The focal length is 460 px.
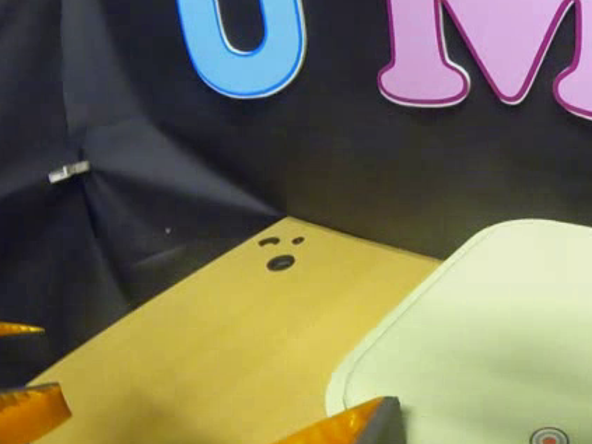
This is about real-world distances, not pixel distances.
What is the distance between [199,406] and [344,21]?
0.549 meters

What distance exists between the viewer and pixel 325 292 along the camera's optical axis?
69.2 cm

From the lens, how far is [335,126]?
0.603 meters

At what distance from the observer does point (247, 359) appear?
59.6 centimetres

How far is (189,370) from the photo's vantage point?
1.979 ft

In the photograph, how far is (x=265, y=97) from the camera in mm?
658

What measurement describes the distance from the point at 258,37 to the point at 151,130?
1.552 feet

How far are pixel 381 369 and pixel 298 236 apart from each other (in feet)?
2.285

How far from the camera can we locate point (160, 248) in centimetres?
106.6

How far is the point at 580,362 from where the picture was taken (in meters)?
0.152

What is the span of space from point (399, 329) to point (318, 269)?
0.548 meters

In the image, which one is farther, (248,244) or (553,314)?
(248,244)

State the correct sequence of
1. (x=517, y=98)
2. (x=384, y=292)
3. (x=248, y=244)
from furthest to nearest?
(x=248, y=244)
(x=384, y=292)
(x=517, y=98)

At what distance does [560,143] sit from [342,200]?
399 mm

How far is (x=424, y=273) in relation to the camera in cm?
65.9

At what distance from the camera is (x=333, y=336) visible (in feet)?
1.939

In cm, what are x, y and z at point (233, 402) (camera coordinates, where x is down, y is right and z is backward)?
(24.6, -10.2, -52.7)

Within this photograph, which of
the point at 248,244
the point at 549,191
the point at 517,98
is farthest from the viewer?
the point at 248,244

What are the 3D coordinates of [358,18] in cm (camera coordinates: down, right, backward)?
(-25.4, 4.9, -45.7)

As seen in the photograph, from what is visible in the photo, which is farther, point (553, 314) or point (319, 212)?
point (319, 212)

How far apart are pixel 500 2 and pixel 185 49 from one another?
54.6 cm

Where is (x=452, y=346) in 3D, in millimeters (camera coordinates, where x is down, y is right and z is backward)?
(65, 67, -187)
